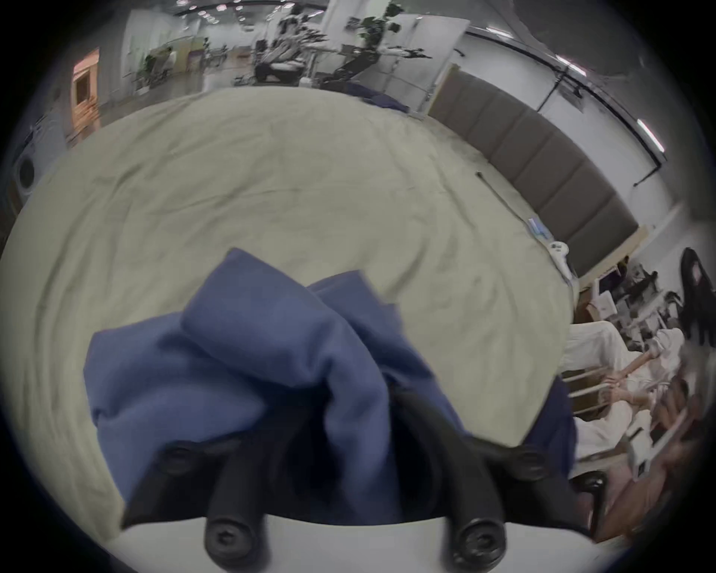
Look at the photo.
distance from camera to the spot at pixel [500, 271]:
10.3 in
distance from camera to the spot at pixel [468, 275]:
9.0 in
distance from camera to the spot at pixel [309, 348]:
3.3 in
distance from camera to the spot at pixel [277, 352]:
3.2 in
